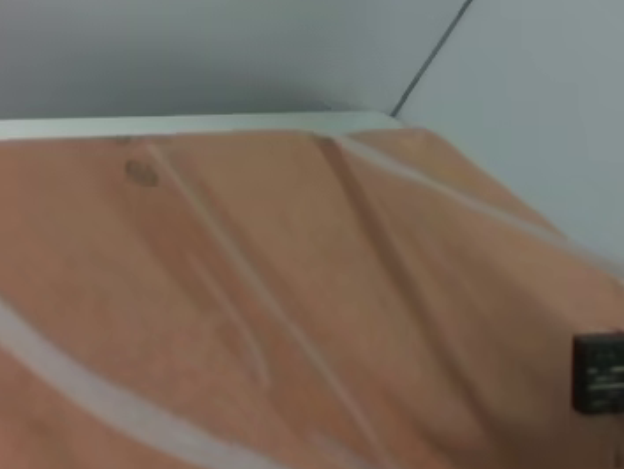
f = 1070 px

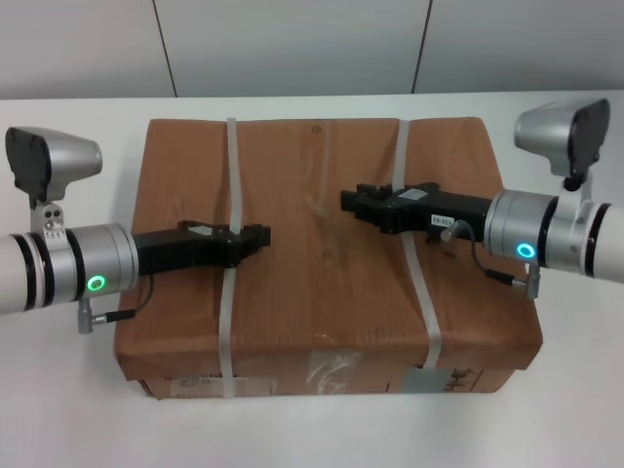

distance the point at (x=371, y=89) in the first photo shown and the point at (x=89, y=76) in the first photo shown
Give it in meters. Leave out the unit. 0.237
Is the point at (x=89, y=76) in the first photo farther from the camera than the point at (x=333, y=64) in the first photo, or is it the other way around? point at (x=333, y=64) in the first photo
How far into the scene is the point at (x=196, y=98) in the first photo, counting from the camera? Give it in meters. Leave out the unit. 0.742
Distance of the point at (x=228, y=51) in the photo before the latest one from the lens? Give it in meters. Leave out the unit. 0.726
